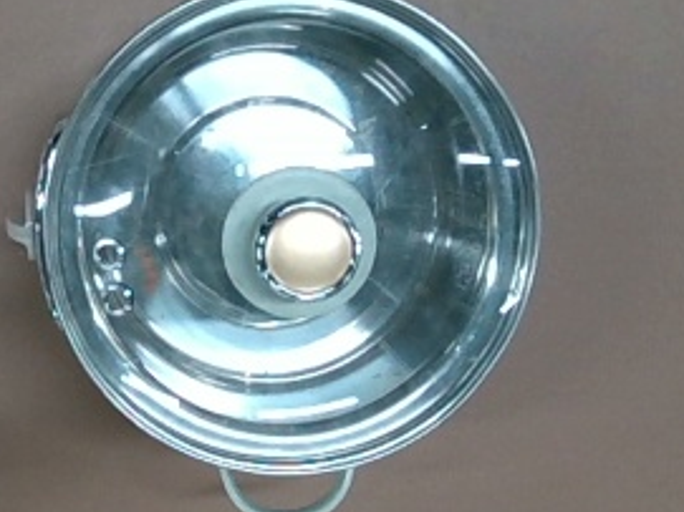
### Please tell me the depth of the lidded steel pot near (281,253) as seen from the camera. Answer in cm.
about 42.4 cm

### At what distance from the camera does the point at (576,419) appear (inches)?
about 25.8 in

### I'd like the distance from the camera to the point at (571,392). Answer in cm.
about 65.3 cm

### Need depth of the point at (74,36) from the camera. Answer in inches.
about 22.3 in

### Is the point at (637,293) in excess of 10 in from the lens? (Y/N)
Y

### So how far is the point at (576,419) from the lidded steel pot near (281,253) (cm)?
about 31.1 cm

